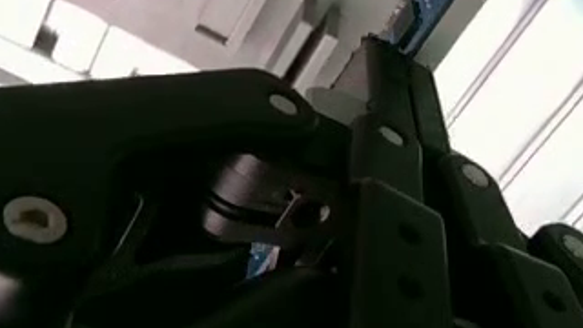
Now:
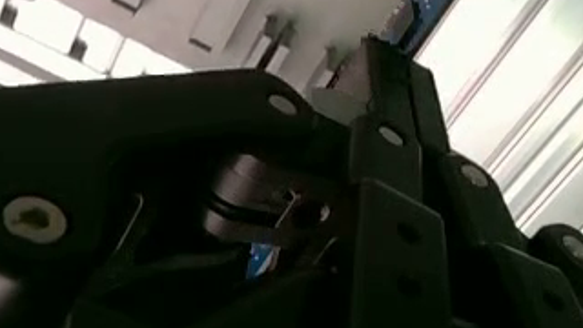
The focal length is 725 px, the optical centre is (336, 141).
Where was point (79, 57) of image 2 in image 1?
[47, 52]
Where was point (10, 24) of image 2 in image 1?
out of view
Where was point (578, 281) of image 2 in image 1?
on the gripper
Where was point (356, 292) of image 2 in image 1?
on the gripper
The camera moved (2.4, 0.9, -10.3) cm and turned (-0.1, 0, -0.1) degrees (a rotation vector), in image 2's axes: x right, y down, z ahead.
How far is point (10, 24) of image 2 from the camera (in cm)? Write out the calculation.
In image 1: out of view, so can't triangulate
Depth by eye ≈ 39.3 cm
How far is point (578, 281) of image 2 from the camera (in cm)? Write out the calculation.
In image 1: it moves with the camera, so can't triangulate
Depth by eye ≈ 11.8 cm
